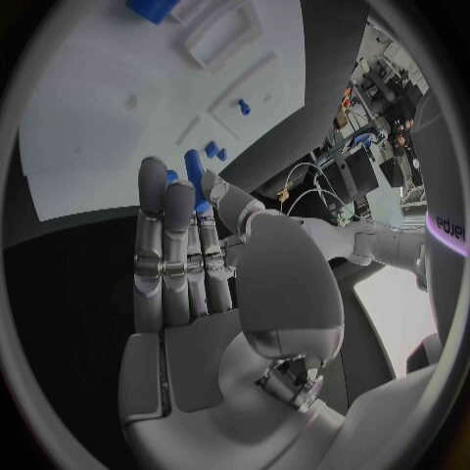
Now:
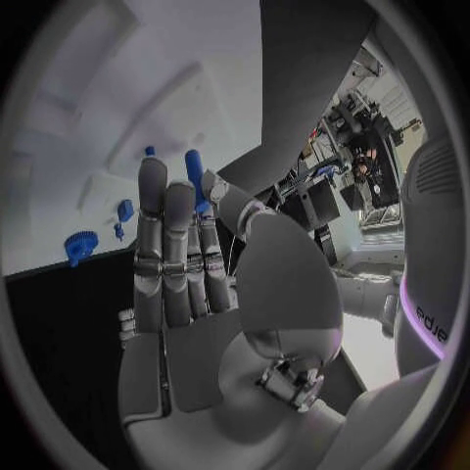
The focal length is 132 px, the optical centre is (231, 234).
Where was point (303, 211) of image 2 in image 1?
[341, 181]
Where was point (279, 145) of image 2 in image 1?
[317, 107]
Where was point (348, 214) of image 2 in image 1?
[387, 190]
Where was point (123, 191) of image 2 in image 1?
[212, 132]
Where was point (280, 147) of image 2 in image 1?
[318, 109]
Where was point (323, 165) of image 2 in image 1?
[359, 134]
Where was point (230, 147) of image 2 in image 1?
[284, 106]
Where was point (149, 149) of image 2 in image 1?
[241, 99]
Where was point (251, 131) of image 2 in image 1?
[298, 95]
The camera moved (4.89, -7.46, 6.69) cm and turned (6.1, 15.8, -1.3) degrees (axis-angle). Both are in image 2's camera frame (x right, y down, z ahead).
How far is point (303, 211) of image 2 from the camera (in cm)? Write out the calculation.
Same point in image 1: (341, 181)
Lens distortion: too large to triangulate
Depth ~ 103.5 cm
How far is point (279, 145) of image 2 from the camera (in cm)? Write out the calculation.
Same point in image 1: (317, 107)
Lens distortion: too large to triangulate
Depth ~ 24.9 cm
